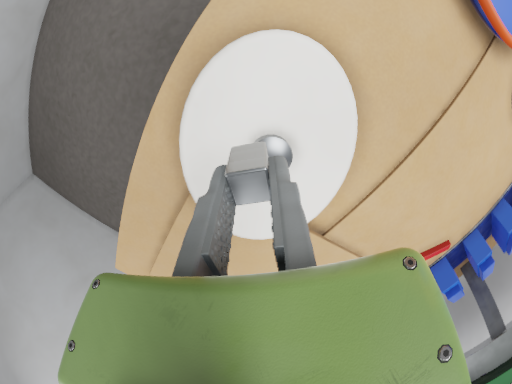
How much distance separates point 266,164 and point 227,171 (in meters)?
0.02

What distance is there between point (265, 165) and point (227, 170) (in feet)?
0.07

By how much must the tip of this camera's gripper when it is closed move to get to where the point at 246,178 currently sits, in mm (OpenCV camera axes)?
(-3, 13, -35)

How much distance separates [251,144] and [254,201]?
0.125 feet

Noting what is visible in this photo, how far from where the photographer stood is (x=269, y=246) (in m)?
0.34

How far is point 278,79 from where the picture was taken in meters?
0.17

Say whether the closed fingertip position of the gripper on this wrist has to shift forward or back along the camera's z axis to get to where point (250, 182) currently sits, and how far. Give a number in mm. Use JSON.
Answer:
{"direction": "back", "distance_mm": 33}

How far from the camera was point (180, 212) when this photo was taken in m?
0.30

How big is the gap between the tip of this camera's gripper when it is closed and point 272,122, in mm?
71

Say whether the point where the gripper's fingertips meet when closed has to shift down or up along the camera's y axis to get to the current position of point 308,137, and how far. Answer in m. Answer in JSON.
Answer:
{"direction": "up", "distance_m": 0.036}

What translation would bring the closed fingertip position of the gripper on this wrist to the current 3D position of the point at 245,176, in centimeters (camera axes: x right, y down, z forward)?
(-0.3, 1.1, -3.6)

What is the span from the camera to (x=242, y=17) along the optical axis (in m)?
0.16

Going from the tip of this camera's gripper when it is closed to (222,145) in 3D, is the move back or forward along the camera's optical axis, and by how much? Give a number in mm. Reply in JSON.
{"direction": "forward", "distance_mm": 60}

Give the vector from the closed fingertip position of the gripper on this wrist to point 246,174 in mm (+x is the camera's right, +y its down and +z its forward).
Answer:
(-3, 10, -37)

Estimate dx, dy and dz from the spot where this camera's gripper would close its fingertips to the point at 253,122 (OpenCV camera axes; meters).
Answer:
(0.000, -0.048, 0.048)

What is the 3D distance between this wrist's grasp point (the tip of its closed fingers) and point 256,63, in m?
0.10

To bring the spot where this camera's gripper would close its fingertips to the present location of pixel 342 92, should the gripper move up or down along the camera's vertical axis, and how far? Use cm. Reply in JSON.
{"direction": "up", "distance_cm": 8.0}

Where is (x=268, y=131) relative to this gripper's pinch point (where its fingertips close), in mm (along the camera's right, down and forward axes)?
(15, -40, 53)

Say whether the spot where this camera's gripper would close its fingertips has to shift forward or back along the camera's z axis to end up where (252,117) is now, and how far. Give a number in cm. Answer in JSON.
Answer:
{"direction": "forward", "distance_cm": 4.5}

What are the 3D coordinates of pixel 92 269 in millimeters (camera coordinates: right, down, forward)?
(-1321, 626, 1206)
